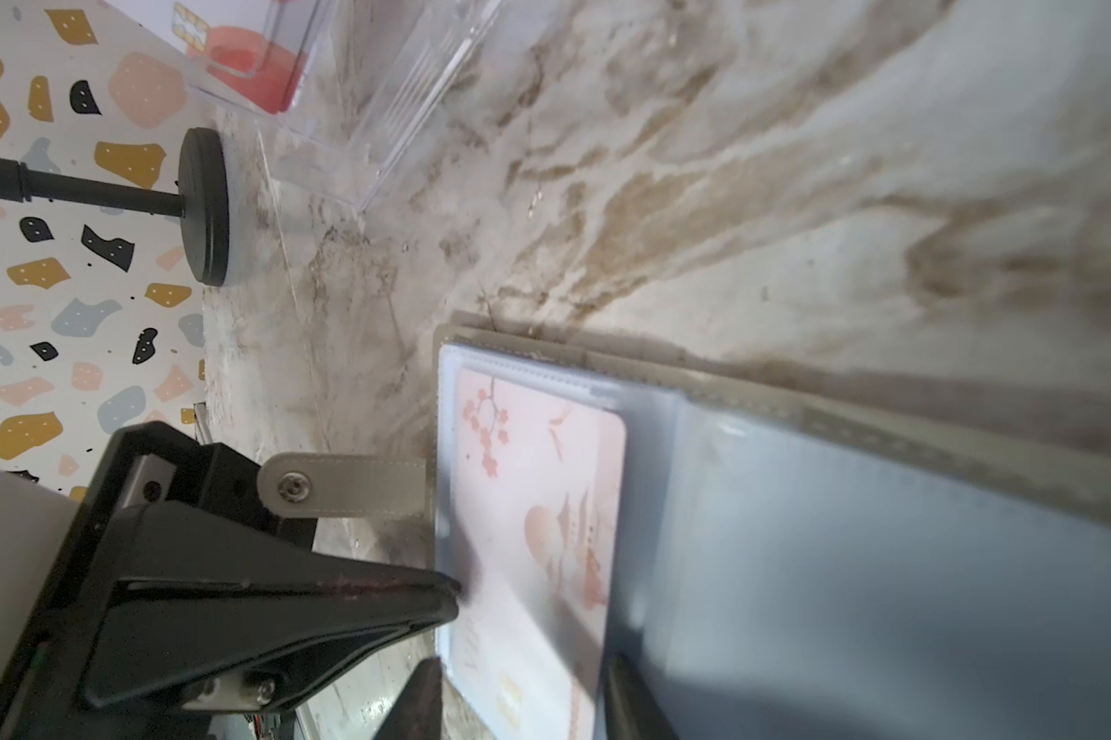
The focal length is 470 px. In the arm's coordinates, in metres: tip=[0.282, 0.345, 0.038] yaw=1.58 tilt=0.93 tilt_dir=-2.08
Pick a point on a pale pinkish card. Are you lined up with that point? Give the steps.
Pale pinkish card: at (540, 449)
Where the gripper would land, going straight down: (566, 662)
Error right in the image ≈ -0.005 m
Error up in the image ≈ 0.043 m
Image right, in the arm's axes = (cos(yaw), sin(yaw)) = (cos(1.58), sin(1.58)) = (-0.009, 1.000)
Image up, in the arm's axes = (-sin(yaw), cos(yaw)) = (-1.000, -0.009)
Move = error right × image right + error up × image up = -0.005 × (-0.009, 1.000) + 0.043 × (-1.000, -0.009) = (-0.043, -0.005) m
New position = tip + move = (0.282, 0.345) + (-0.043, -0.005) = (0.239, 0.340) m
Distance to move = √((-0.043)² + (-0.005)²) = 0.043 m
Lined up (within 0.02 m)? 0.043 ≥ 0.02, so no
